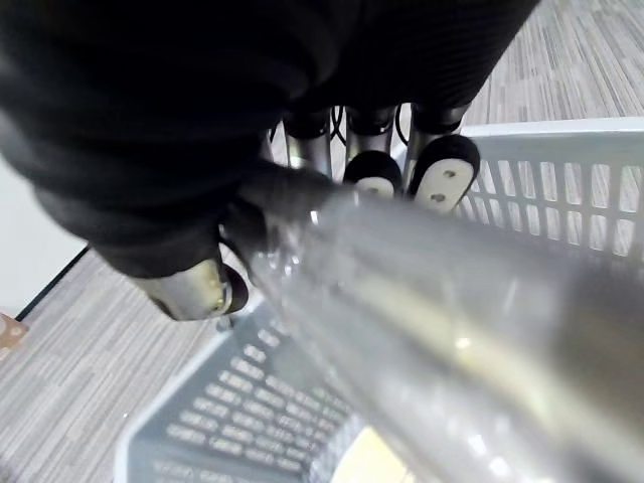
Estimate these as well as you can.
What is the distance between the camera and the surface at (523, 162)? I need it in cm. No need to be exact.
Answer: Somewhere near 21 centimetres.
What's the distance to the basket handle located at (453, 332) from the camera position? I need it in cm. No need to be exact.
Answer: Roughly 7 centimetres from the viewpoint.
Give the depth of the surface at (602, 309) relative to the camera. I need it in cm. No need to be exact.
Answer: Estimated at 6 centimetres.
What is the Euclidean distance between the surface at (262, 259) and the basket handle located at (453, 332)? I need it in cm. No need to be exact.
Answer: The distance is about 5 centimetres.
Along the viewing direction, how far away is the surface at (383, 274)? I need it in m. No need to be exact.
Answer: Roughly 0.07 metres from the viewpoint.
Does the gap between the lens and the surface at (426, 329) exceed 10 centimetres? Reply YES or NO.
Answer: NO
